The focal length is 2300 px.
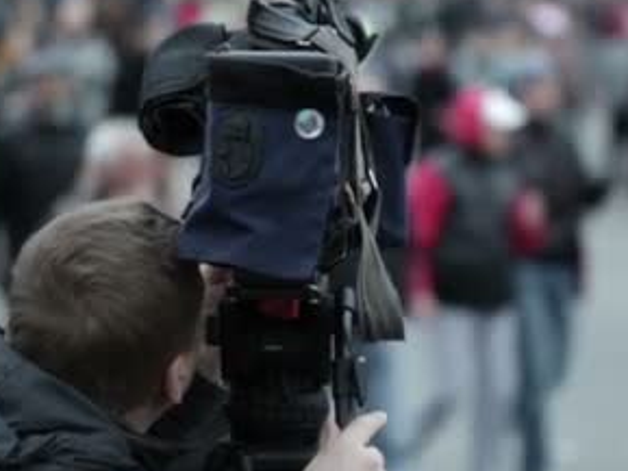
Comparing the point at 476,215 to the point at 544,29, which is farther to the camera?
the point at 544,29

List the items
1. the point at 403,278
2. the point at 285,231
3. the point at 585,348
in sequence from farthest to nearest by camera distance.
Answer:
the point at 585,348
the point at 403,278
the point at 285,231

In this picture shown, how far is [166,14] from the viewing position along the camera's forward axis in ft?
74.4

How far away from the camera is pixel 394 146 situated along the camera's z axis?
3.41 m

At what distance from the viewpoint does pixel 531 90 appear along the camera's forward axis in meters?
9.73

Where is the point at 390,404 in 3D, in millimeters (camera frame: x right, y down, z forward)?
(262, 585, 7939)

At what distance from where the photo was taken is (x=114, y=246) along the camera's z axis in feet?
9.70

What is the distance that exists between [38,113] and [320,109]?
7.65 m

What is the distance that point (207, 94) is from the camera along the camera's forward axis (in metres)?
2.96

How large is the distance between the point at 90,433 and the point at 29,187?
7483 millimetres

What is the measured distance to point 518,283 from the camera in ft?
31.4

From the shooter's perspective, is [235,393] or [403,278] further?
[403,278]

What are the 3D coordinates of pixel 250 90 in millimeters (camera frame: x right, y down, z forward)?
(-79, -182, 2881)

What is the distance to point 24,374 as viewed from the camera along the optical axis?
291cm

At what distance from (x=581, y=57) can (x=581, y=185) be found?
16.5 m

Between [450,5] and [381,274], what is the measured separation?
24.4 meters

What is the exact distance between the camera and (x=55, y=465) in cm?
282

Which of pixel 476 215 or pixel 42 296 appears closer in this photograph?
pixel 42 296

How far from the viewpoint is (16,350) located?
9.73 feet

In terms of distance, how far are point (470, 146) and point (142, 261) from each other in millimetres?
6287

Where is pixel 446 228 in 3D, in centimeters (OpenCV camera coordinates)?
(52, -3, 906)

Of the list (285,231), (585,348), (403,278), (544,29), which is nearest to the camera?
(285,231)

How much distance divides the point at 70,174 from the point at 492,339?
86.6 inches
